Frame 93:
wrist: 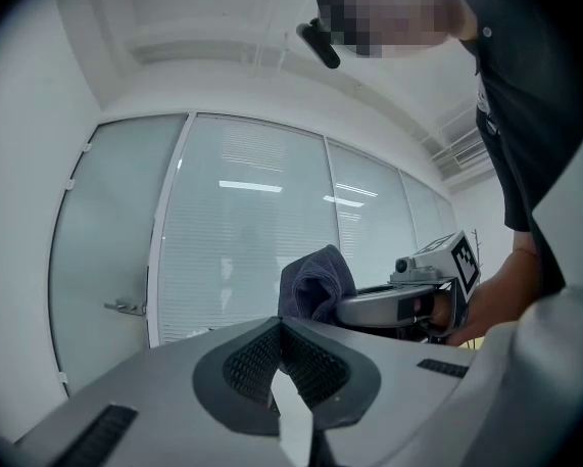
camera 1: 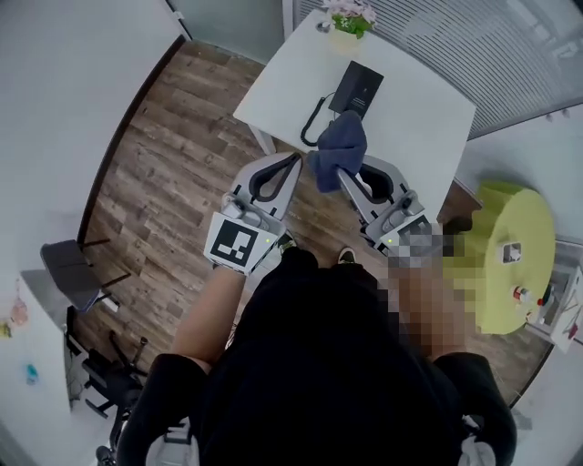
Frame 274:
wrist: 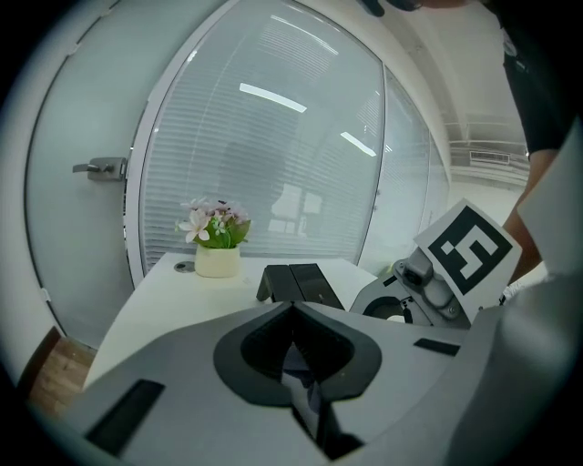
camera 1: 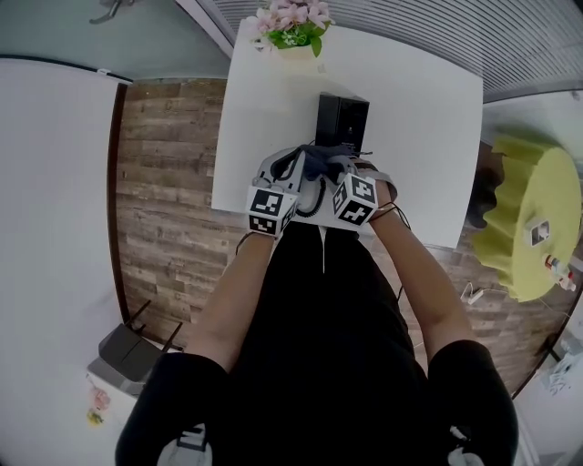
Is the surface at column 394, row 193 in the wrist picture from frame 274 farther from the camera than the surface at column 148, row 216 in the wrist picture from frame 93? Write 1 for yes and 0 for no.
1
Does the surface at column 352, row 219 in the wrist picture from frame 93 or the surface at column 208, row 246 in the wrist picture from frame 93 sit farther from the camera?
the surface at column 352, row 219 in the wrist picture from frame 93
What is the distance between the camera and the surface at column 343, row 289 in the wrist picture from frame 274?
16.4 inches
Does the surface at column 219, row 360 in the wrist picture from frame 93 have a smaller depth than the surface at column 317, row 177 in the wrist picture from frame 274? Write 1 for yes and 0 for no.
1
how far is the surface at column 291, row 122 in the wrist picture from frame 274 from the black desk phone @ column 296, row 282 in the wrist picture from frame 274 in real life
23.0 inches
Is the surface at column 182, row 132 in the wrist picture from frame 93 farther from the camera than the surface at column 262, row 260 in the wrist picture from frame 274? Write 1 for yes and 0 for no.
1
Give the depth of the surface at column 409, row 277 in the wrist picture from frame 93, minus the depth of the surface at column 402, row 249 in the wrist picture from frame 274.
-38.0 inches
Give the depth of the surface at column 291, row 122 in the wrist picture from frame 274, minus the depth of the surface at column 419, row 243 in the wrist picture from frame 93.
-37.3 inches
